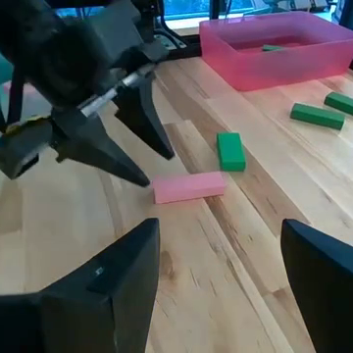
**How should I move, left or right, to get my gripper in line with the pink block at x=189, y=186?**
left

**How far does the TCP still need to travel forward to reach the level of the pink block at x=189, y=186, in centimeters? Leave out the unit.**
22.3

